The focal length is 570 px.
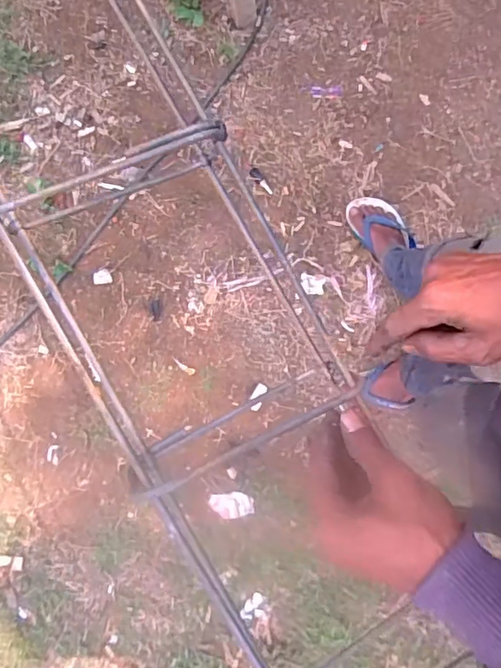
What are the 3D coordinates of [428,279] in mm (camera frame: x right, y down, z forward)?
(125, -41, 398)

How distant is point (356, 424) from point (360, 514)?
0.213 feet

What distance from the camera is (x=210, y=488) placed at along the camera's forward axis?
49.19 inches

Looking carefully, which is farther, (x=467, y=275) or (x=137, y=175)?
(x=137, y=175)

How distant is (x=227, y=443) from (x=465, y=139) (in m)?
0.876

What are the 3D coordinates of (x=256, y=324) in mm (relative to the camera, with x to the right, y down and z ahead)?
(14, -29, 1263)

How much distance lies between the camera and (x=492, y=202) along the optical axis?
4.203ft

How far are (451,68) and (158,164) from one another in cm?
74.5

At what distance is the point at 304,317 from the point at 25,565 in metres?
0.784

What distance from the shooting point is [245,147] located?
4.145 feet

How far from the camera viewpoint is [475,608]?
344 millimetres

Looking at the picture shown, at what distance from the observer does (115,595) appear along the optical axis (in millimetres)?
1283

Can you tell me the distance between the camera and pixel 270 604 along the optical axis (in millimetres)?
1288

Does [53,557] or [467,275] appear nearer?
[467,275]

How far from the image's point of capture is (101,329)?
1232 millimetres

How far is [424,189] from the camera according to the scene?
127.8 centimetres

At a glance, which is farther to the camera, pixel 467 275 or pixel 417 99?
pixel 417 99

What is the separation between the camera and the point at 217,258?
1.256 meters

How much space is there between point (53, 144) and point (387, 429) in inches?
39.03

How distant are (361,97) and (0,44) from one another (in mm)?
885

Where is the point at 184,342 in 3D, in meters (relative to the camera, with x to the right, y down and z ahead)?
(-0.141, 0.011, 1.241)
